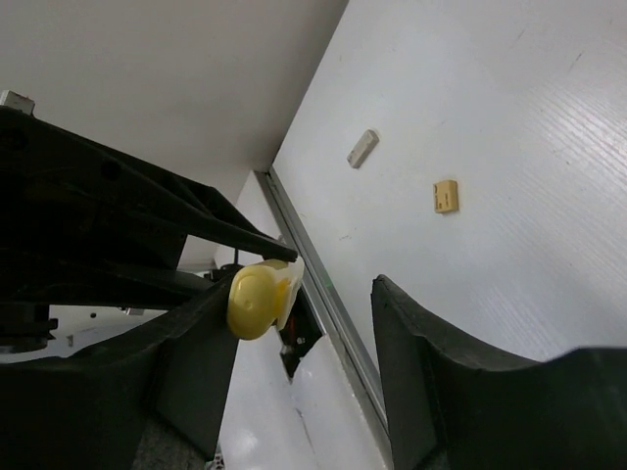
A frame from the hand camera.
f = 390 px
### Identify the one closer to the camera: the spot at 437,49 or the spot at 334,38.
the spot at 437,49

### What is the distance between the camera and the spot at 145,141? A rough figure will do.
68 cm

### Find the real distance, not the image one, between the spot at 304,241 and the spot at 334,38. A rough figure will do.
33 cm

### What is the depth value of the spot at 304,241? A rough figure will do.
64 cm

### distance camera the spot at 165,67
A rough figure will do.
60 cm

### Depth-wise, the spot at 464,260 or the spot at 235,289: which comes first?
the spot at 235,289

